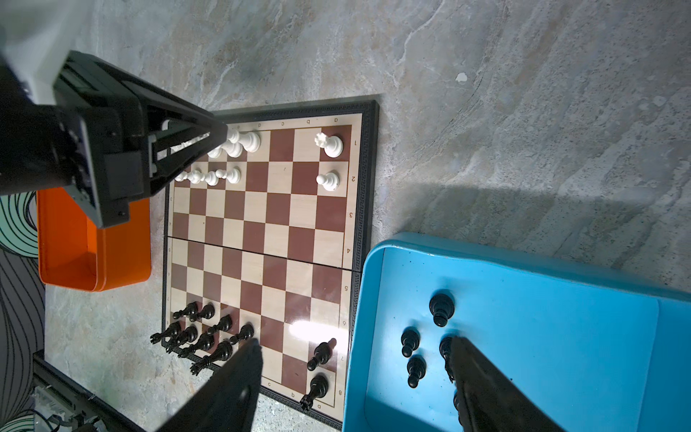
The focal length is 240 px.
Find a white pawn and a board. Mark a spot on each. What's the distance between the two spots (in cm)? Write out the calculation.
White pawn: at (332, 144), depth: about 22.0 cm
Board: at (267, 243), depth: about 25.9 cm
Offset across the image: about 11.5 cm
Depth offset = 25.9 - 22.0 = 3.9 cm
Distance = sqrt(offset across the image^2 + depth offset^2) = sqrt(11.5^2 + 3.9^2) = 12.1 cm
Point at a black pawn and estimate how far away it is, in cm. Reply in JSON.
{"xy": [442, 309], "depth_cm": 18.5}
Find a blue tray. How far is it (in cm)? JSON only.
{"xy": [579, 330], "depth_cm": 17.0}
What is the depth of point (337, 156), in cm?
22.7
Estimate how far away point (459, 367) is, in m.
0.087
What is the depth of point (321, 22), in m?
0.251
